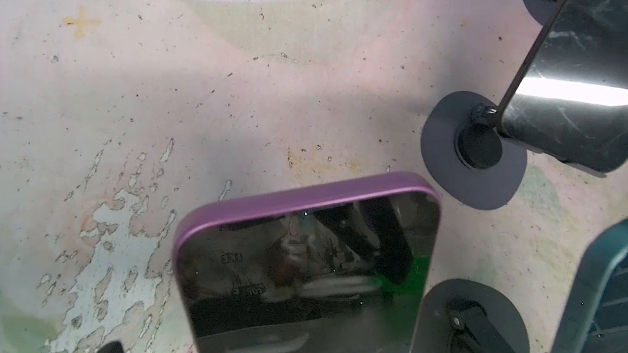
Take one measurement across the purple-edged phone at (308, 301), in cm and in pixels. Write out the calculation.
True size ≈ 6.9 cm
Opposite edges: (184, 303), (420, 300)
Size in pixels = √((420 − 184)² + (303 − 300)²) = 236 px
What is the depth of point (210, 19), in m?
0.245
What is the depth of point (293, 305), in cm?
9.0
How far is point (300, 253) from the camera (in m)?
0.083
